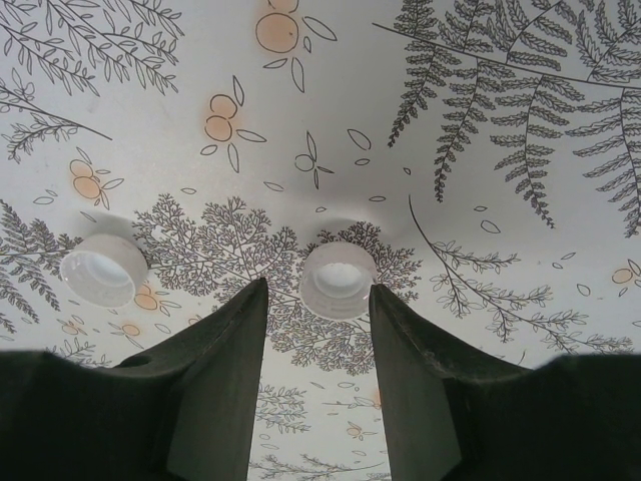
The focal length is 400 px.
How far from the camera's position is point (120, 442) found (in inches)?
1.88

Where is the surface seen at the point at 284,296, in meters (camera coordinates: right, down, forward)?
(-0.017, 0.025, 0.175)

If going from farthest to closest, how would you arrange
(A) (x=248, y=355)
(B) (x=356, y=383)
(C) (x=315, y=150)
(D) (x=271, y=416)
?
1. (D) (x=271, y=416)
2. (B) (x=356, y=383)
3. (C) (x=315, y=150)
4. (A) (x=248, y=355)

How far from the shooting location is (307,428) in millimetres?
232

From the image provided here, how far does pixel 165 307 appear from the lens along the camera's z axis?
18.5cm

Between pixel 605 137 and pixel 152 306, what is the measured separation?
0.193m

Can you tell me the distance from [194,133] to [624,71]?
135 millimetres

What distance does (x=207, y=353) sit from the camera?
7.9 centimetres

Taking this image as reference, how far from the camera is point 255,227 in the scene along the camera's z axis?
0.156m

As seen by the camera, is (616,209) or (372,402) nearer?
(616,209)

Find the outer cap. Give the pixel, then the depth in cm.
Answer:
[104, 271], 17.2 cm

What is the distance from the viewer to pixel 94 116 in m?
0.136

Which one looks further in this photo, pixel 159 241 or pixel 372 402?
pixel 372 402

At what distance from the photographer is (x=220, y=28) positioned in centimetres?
11.7

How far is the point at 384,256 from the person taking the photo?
6.23 inches

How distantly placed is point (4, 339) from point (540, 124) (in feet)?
0.891

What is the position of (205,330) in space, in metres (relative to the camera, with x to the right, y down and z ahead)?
(-0.028, 0.022, 0.094)

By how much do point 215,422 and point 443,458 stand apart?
0.140 ft
